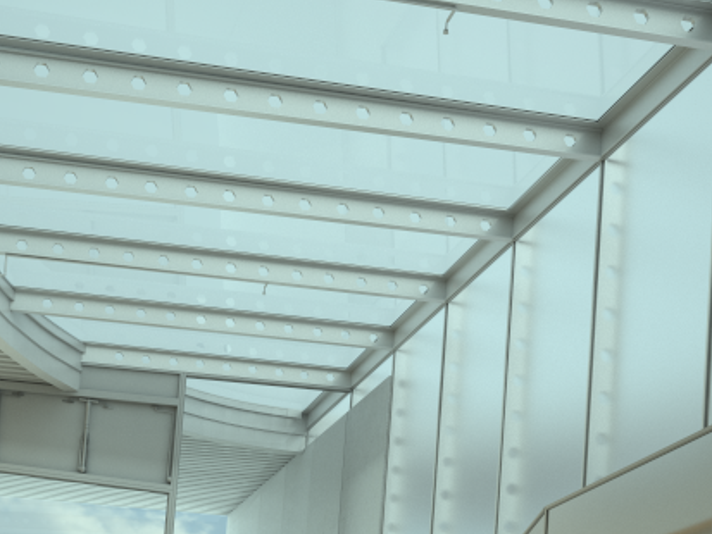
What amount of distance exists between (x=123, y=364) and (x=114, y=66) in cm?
686

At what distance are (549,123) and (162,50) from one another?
8.91 feet

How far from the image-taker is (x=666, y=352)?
9.24m

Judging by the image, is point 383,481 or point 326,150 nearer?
point 326,150

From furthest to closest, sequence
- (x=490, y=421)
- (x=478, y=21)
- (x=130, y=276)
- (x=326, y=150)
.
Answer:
(x=130, y=276)
(x=490, y=421)
(x=326, y=150)
(x=478, y=21)

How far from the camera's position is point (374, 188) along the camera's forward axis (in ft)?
39.7

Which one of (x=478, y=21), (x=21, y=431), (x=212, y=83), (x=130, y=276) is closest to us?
(x=478, y=21)

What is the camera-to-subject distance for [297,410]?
55.4 feet

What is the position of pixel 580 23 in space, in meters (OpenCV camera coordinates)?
(1.29, -1.33, 9.12)

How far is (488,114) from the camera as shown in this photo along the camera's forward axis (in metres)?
10.8

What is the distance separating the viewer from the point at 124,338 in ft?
53.3

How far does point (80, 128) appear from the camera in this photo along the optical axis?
11166mm

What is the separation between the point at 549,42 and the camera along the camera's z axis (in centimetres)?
982

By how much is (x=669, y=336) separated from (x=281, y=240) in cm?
480

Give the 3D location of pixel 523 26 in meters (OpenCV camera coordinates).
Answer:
(1.02, -1.39, 9.65)

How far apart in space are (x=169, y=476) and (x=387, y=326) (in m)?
2.99

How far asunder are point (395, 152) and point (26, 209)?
129 inches

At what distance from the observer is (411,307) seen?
1490cm

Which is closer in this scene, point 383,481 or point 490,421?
point 490,421

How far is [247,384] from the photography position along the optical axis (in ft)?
55.3

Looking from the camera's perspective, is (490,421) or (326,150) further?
(490,421)

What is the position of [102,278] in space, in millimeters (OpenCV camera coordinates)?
(-2384, 132, 14350)

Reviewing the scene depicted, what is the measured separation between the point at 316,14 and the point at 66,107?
222cm
